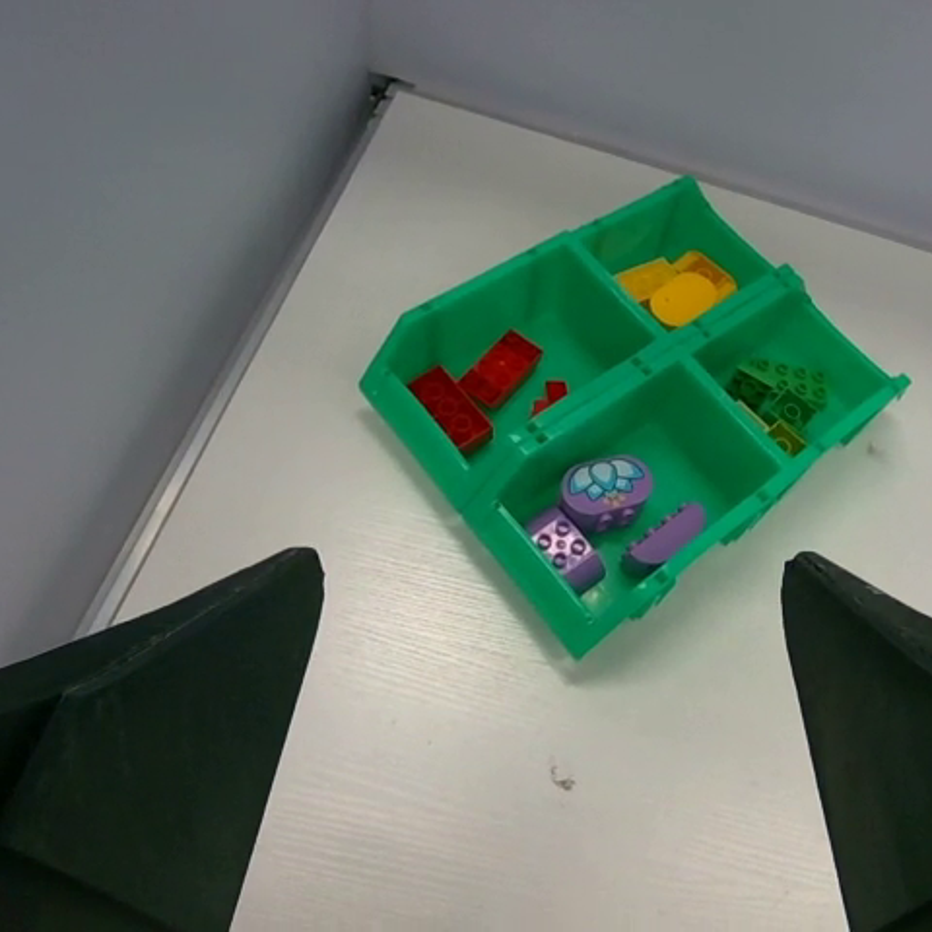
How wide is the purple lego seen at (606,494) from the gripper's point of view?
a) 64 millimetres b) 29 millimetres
a) 64 millimetres
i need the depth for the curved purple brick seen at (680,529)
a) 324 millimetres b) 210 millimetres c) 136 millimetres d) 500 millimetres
d) 500 millimetres
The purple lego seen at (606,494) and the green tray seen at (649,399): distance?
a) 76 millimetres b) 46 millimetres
a) 76 millimetres
